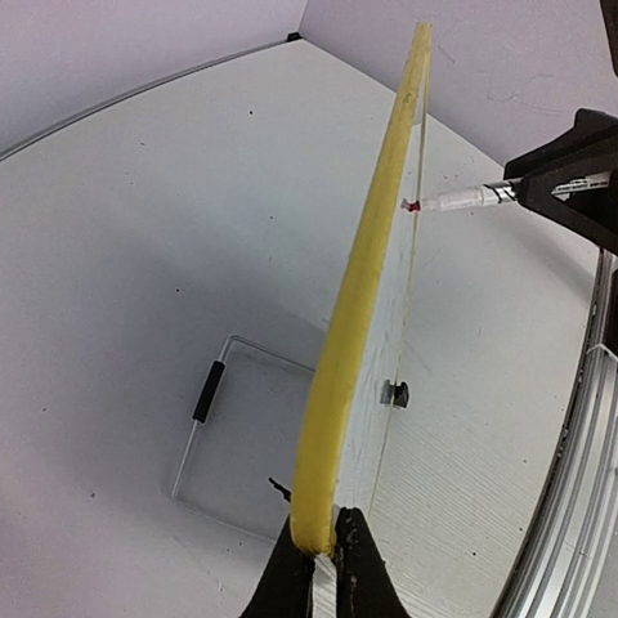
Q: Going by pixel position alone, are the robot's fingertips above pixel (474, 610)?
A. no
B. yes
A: B
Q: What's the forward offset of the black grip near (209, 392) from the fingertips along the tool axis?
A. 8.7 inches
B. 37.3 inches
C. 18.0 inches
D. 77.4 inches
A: A
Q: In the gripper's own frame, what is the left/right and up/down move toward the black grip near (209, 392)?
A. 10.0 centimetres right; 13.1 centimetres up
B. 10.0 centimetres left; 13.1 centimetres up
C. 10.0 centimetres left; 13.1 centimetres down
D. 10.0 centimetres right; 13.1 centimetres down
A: C
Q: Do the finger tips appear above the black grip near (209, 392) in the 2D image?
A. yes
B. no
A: B
